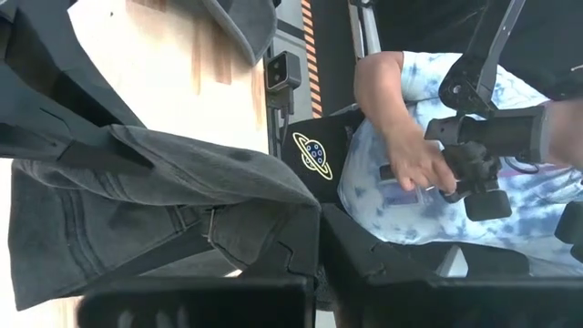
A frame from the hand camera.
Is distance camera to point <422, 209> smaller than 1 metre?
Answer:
yes
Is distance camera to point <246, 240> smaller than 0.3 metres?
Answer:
yes
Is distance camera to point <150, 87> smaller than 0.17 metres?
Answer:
no
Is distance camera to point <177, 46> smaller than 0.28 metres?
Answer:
no
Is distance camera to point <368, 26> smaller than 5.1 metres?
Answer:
yes
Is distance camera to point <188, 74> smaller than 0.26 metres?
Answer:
no
